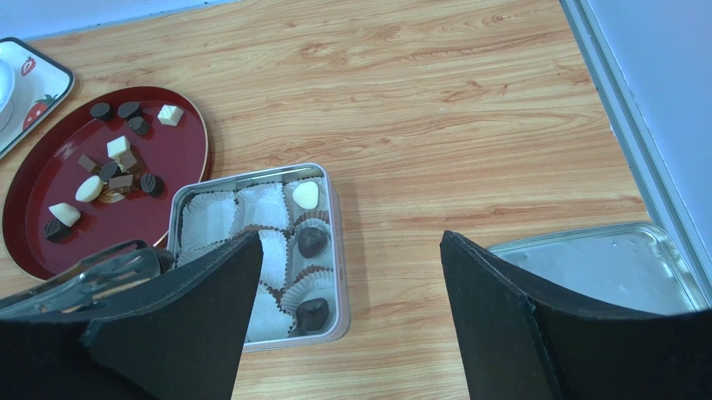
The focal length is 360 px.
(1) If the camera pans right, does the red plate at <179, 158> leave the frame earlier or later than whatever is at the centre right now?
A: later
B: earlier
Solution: B
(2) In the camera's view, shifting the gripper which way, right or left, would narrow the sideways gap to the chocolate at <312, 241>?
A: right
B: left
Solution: B
